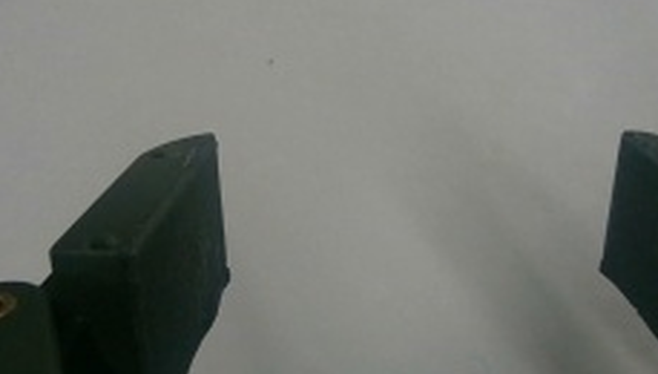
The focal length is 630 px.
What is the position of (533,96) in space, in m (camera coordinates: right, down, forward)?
(0.053, -0.024, 0.159)

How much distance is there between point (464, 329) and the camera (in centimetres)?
14.3

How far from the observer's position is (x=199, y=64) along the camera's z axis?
20.2 cm

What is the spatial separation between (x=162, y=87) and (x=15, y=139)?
0.183 ft

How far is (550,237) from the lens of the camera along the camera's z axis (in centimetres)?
14.4

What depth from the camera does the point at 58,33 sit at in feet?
0.758

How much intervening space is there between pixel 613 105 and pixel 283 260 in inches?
3.66

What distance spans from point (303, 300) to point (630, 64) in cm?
10.2

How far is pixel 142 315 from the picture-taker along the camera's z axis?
0.238 feet

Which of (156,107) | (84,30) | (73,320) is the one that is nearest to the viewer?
(73,320)

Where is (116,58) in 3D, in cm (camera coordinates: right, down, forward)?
(-7.1, -4.3, 21.6)

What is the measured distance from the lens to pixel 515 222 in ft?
0.485

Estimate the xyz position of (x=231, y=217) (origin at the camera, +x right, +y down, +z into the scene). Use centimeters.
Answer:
(-2.7, 0.8, 17.6)

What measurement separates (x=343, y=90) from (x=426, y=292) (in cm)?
6.4

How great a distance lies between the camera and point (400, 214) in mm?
159

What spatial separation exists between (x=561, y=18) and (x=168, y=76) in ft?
0.399

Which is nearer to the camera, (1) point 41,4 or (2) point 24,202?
(2) point 24,202

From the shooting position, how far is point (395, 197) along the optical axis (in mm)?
162

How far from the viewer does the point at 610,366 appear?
0.423ft

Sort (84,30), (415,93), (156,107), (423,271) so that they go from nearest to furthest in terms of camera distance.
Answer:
(423,271), (415,93), (156,107), (84,30)

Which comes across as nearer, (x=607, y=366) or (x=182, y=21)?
(x=607, y=366)

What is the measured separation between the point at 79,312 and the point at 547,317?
0.102 meters

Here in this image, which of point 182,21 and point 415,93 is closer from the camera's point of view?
point 415,93
